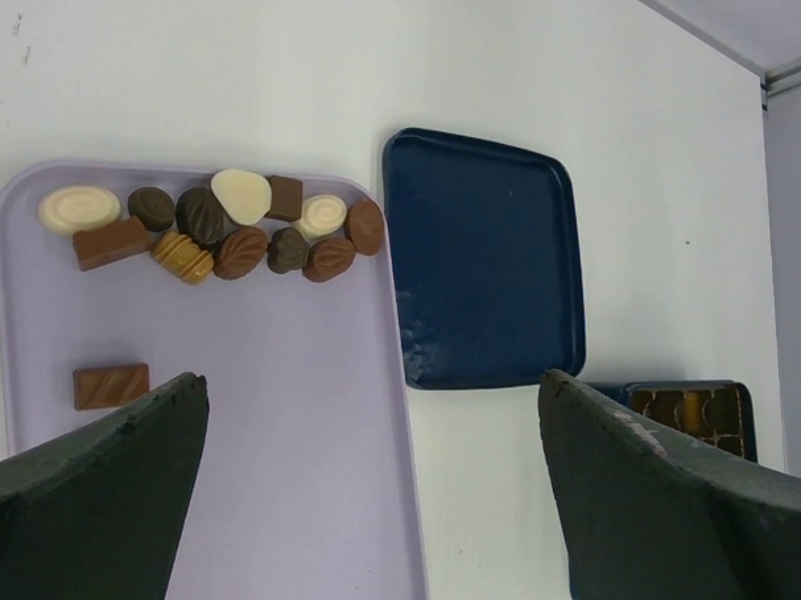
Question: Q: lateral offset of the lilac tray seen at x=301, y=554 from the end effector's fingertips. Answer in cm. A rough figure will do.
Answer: It's 4cm to the left.

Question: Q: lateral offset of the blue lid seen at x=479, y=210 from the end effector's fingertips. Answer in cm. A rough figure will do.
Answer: It's 8cm to the right.

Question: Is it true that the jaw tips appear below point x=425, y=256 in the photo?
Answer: Yes.

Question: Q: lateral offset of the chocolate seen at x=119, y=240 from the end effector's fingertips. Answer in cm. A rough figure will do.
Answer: It's 13cm to the left.

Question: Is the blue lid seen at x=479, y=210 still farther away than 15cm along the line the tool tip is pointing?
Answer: Yes.

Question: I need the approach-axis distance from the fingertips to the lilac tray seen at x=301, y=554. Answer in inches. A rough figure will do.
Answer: 1in ahead.

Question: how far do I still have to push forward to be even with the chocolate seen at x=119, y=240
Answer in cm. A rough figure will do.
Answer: 13cm more.

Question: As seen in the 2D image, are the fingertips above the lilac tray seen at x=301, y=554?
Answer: Yes.

